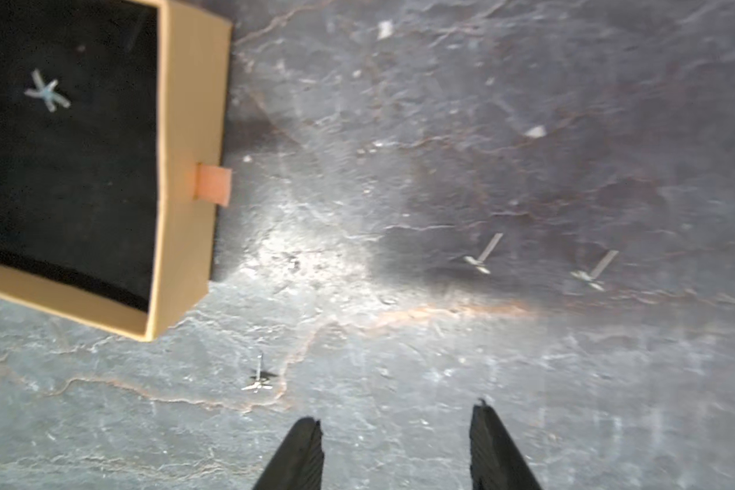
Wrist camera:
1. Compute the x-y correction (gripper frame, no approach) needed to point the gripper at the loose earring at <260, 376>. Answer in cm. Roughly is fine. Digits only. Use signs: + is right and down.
-5, 3
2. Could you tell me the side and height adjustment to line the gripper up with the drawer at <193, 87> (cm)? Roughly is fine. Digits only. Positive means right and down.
-5, -7
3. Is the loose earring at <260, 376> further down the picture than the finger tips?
no
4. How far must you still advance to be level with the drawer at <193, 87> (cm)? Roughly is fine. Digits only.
5
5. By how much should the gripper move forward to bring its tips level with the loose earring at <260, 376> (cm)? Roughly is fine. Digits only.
5
